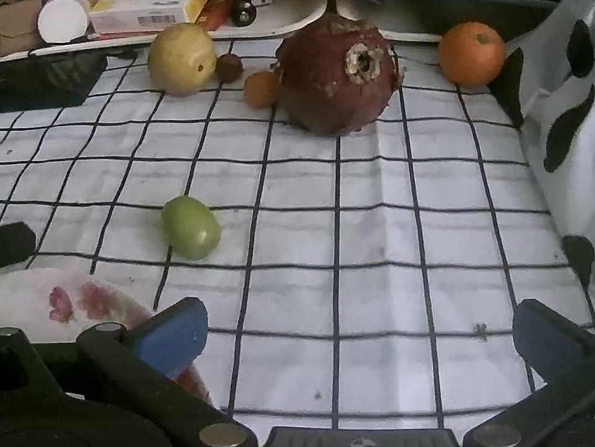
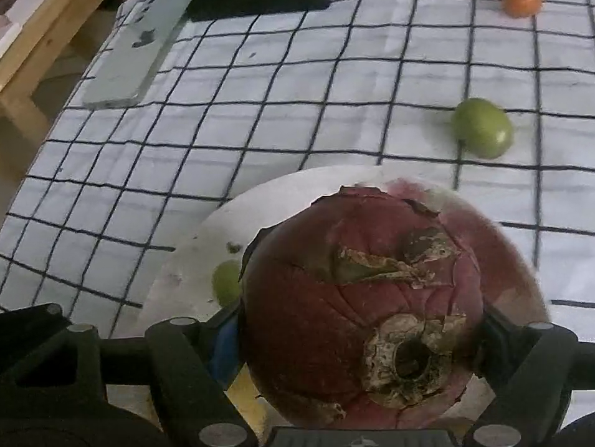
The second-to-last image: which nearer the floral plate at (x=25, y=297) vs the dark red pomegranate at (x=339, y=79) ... floral plate
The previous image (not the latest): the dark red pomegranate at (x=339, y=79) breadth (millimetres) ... 76
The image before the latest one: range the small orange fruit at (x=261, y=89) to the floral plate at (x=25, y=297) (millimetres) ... 204
